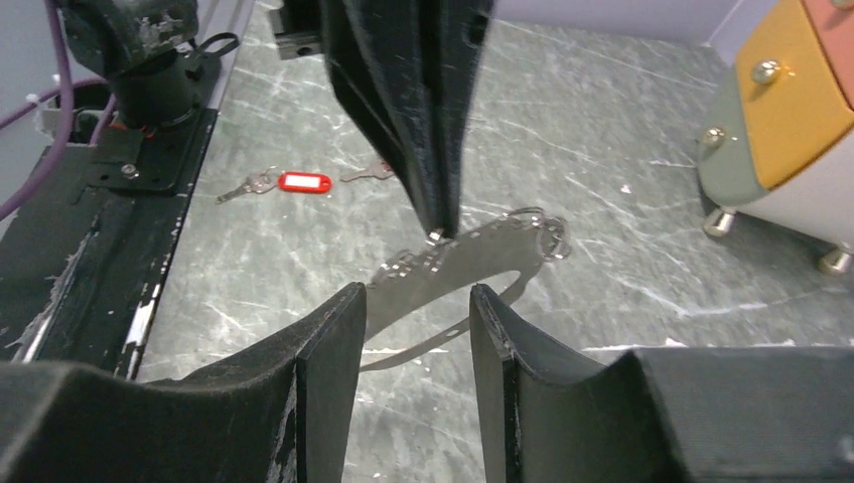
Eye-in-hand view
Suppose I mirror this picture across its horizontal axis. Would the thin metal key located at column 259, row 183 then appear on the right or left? Left
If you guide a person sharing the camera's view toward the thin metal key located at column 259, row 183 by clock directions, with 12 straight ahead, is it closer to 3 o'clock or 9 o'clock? 9 o'clock
